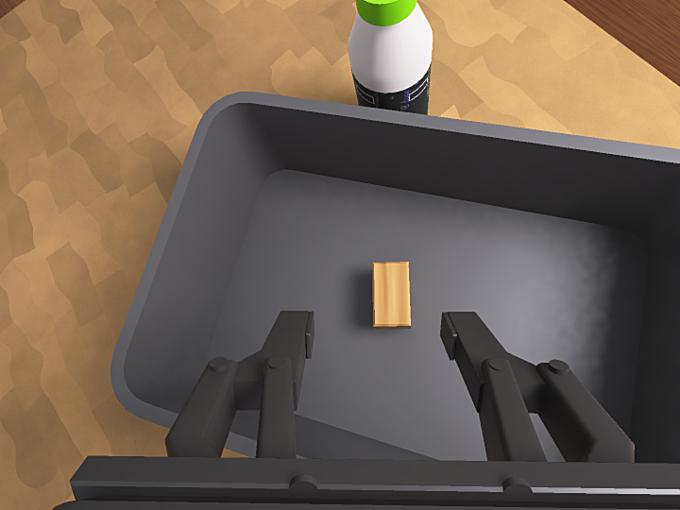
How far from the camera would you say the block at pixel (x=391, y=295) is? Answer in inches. Maybe 10.0 inches.
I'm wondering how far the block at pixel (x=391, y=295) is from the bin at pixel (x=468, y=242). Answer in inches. It comes to 2.8 inches.
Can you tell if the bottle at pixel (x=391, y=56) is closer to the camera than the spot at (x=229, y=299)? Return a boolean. True
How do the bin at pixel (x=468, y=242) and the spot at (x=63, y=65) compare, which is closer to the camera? It looks like the bin at pixel (x=468, y=242) is nearer.
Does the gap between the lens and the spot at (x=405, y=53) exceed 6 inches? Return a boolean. True
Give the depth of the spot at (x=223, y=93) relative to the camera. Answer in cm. Around 34.9 centimeters.
